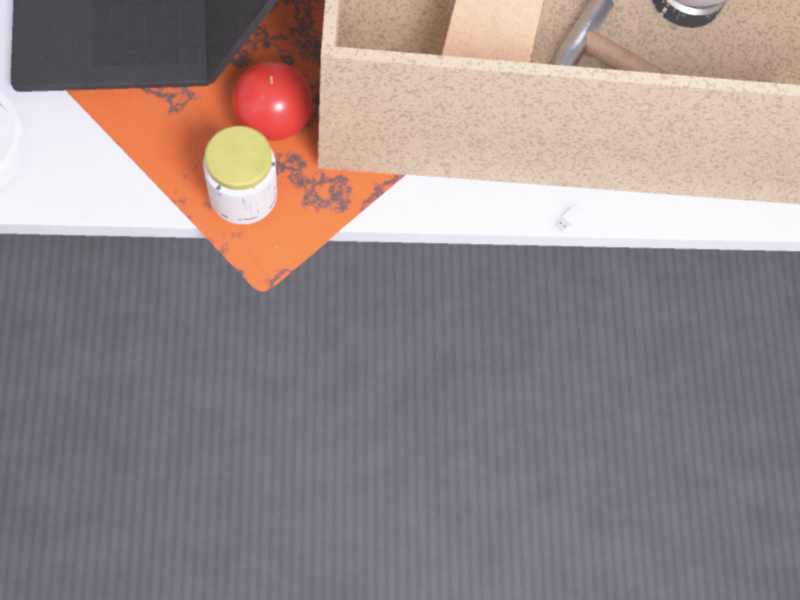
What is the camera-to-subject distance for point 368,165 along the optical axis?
1142 mm

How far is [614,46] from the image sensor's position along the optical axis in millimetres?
1201

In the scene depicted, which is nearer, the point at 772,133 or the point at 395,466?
the point at 772,133

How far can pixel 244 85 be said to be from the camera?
1.10 m

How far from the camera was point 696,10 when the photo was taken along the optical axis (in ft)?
3.99

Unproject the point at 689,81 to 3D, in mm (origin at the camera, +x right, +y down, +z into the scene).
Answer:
(259, -195, 970)

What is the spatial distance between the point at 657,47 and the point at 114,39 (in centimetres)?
60.5

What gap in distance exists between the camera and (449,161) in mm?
1125

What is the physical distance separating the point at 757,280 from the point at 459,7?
95.4cm

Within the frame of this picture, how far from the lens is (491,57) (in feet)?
3.64

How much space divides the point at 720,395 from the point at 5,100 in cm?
120.5

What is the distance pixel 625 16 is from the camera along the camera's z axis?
4.088 feet

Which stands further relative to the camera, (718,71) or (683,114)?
(718,71)

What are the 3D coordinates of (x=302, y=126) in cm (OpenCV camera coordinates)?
(-10.2, -18.1, 113.1)

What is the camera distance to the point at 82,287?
175.3 cm

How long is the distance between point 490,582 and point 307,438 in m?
0.36

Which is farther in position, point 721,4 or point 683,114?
point 721,4
